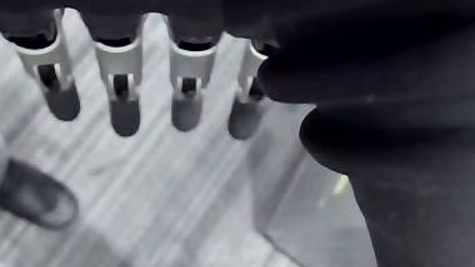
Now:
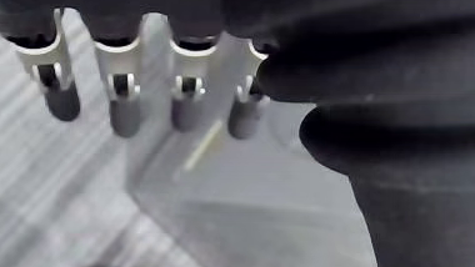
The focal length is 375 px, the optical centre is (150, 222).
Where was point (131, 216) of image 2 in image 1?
[265, 257]
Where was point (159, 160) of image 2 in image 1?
[289, 193]
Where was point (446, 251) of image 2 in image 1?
on the gripper
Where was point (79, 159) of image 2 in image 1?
[202, 204]
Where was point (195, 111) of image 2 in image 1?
on the gripper
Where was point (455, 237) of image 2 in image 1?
on the gripper
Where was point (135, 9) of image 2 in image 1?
on the gripper
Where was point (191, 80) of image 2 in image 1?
on the gripper
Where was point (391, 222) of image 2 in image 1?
on the gripper
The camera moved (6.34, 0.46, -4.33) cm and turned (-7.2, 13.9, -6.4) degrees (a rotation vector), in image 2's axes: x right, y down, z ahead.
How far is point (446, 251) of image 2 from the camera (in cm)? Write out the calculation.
In image 1: it moves with the camera, so can't triangulate
Depth by eye ≈ 5.4 cm
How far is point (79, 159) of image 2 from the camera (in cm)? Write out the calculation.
In image 1: (202, 204)
Lens distortion: small
Corrected for the turn = (202, 204) rotated by (7.2, -13.9, 6.4) degrees = (115, 157)
Shift in x = 115 - 79 = 36 px
Pixels from centre = 115 - 150 = -35 px
Depth = (focal length × move right - pixels from centre × move ahead) / shift = (375 × 6.34 - (-35) × (-4.33)) / 36 = (2377.5 - 151.55) / 36 = 2225.95 / 36 = 61.8 cm
